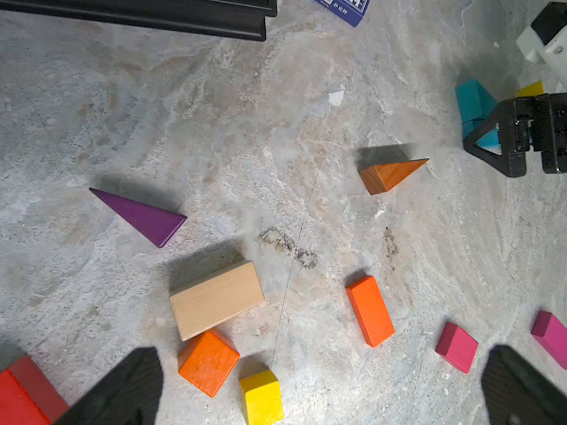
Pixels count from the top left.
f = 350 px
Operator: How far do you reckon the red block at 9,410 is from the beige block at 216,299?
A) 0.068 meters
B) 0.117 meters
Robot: B) 0.117 meters
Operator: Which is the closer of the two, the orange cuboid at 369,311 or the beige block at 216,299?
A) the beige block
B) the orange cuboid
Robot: A) the beige block
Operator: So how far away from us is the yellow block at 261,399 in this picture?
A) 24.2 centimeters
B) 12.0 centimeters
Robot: A) 24.2 centimeters
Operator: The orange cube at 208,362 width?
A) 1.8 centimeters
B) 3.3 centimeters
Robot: B) 3.3 centimeters
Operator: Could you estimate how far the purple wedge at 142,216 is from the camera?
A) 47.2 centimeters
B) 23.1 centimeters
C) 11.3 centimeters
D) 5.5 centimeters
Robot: B) 23.1 centimeters
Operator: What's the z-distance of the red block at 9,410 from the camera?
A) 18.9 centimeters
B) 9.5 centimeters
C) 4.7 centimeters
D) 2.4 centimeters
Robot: A) 18.9 centimeters
